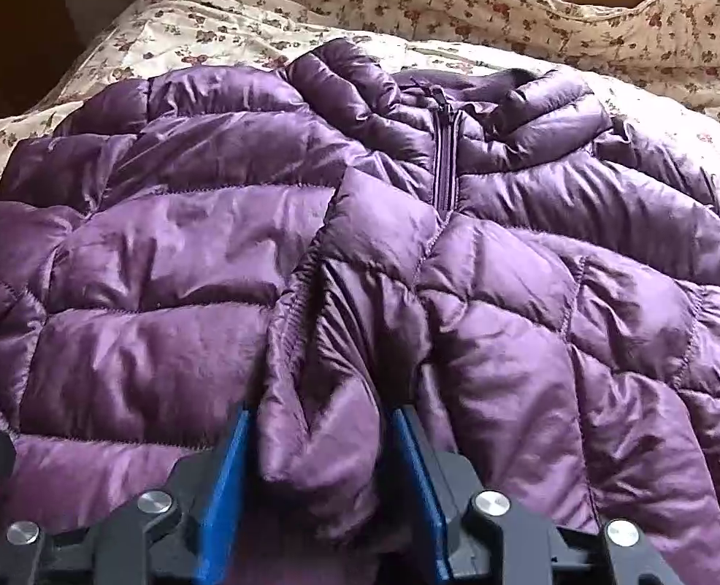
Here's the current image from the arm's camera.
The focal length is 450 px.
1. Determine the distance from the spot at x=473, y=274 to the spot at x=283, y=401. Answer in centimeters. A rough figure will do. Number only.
7
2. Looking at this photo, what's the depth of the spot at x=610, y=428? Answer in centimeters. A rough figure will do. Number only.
12
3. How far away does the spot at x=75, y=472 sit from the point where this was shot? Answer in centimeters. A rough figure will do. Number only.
12
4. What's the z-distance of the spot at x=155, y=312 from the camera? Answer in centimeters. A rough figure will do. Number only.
15
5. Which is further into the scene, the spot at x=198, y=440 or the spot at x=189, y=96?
spot at x=189, y=96
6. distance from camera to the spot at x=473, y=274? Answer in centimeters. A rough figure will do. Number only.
14
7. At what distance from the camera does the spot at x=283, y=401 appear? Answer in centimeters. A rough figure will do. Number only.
12
